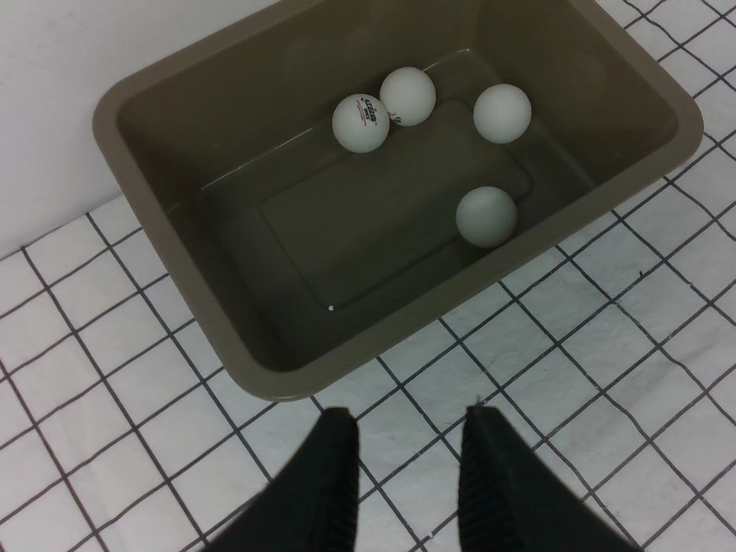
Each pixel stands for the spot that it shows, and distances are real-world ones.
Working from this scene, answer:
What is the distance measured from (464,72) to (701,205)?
0.20 metres

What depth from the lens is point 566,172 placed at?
1.595 feet

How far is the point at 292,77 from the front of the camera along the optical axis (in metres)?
0.47

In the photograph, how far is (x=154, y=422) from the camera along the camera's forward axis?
430mm

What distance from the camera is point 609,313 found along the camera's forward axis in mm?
442

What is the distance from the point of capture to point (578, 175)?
0.48 meters

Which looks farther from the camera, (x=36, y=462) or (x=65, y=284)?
(x=65, y=284)

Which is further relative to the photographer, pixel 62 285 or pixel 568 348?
pixel 62 285

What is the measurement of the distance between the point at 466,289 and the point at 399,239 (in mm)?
121

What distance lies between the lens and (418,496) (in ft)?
1.32

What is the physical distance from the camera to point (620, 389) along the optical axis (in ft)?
1.38

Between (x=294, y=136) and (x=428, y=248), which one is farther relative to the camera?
(x=294, y=136)

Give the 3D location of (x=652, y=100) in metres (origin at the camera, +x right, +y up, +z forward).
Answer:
(0.169, 0.104, 0.408)

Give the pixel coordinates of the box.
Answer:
(215, 254)

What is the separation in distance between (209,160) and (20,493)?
238 mm

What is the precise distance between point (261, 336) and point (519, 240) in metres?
0.16

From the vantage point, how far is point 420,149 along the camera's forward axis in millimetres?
501

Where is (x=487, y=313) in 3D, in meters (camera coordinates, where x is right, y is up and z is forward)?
(0.078, -0.024, 0.447)
